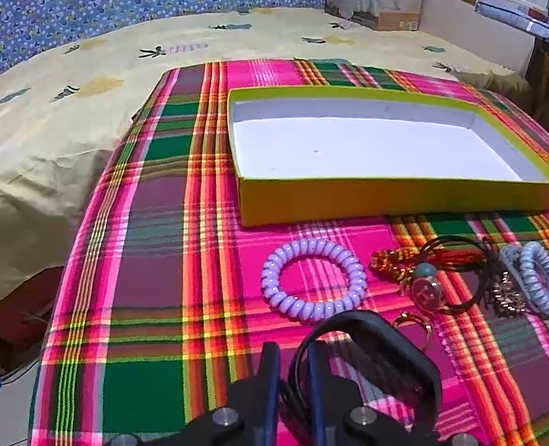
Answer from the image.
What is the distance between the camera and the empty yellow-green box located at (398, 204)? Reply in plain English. 20.1 cm or so.
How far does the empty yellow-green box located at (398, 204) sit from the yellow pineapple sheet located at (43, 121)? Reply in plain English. It comes to 61.2 cm.
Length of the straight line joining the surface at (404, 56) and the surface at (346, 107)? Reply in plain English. It comes to 80.0 cm.
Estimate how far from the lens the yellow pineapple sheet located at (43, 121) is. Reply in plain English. It's about 48.6 cm away.
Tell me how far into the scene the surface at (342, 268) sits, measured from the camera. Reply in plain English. I'd estimate 17.6 cm.
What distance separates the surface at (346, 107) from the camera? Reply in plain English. Depth: 30.8 cm.
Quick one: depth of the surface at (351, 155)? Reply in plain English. Maybe 26.0 cm.
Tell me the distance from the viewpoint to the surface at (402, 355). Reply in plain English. Close to 11.6 cm.
